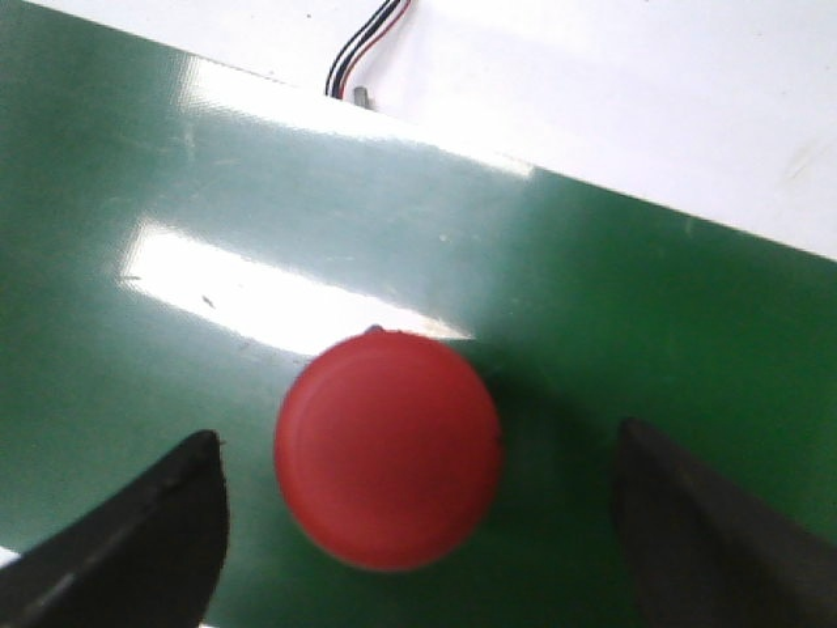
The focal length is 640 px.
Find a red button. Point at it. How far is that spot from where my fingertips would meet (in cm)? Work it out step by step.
Where the fingertips would meet: pixel (430, 475), depth ≈ 11.7 cm
Red button: pixel (387, 452), depth ≈ 11.8 cm
Forward = object depth - fingertip depth = 11.8 - 11.7 = 0.1 cm
Right of the fingertips ≈ -0.8 cm
Down from the fingertips ≈ -0.4 cm
Straight-line distance = √(forward² + right² + down²) = √(0.1² + (-0.8)² + (-0.4)²) = 0.9 cm
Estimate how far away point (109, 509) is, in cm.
8.6
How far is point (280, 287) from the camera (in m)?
0.185
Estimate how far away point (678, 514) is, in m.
0.093
